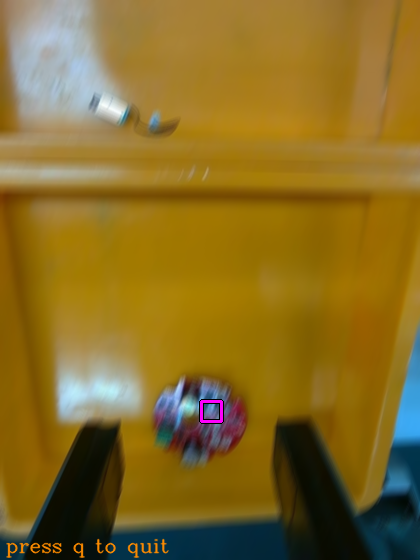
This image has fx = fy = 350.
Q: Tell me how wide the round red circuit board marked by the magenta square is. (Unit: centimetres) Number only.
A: 9.0
